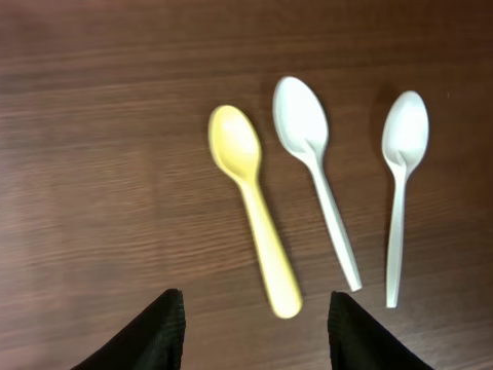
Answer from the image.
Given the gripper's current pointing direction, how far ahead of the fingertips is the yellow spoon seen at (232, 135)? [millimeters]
That'd be 157 millimeters.
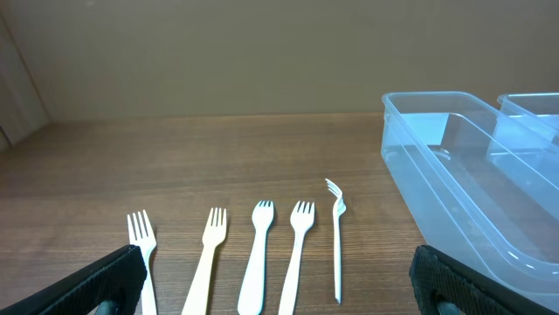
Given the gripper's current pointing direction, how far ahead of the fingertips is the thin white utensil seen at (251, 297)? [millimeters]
That'd be 106 millimeters.
